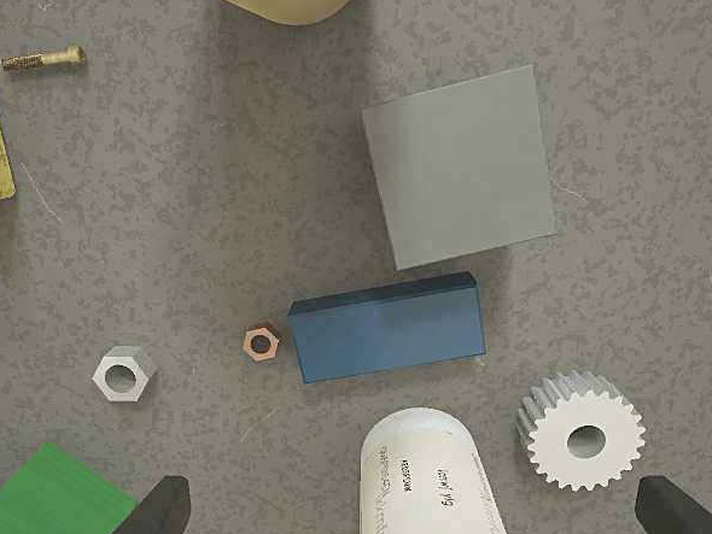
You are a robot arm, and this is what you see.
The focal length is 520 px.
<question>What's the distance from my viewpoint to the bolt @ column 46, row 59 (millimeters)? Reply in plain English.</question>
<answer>The camera is separated from the bolt @ column 46, row 59 by 177 millimetres.</answer>
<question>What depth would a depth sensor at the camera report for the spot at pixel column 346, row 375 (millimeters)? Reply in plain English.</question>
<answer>Seen from the camera, the spot at pixel column 346, row 375 lies at a depth of 194 millimetres.</answer>
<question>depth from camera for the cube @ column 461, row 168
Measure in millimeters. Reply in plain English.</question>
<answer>The cube @ column 461, row 168 has a depth from the camera of 144 millimetres.</answer>
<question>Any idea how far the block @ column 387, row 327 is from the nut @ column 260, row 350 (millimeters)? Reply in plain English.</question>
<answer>The straight-line distance between the block @ column 387, row 327 and the nut @ column 260, row 350 is 55 millimetres.</answer>
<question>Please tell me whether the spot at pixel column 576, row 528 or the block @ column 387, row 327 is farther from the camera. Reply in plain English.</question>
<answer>Between the spot at pixel column 576, row 528 and the block @ column 387, row 327, the more distant from the lens is the spot at pixel column 576, row 528.</answer>
